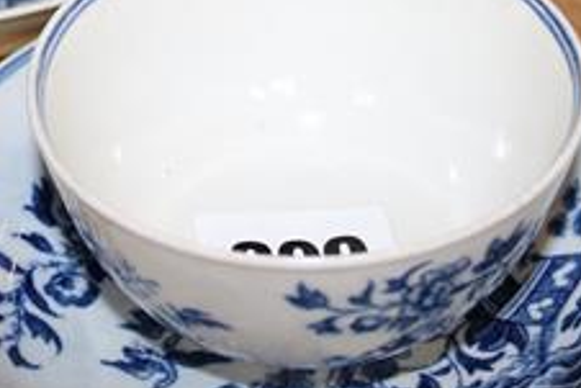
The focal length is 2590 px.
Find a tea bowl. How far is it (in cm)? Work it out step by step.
Pixel: (307, 134)
Opposite edges: (34, 134), (579, 129)
Apparent size = √((579 − 34)² + (134 − 129)²) = 545 px
Real size ≈ 9.5 cm
Depth = focal length × real size ÷ apparent size = 2590 × 9.5 ÷ 545 = 45.1 cm
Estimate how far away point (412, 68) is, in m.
0.461
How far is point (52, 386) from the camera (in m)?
0.415
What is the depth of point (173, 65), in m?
0.459
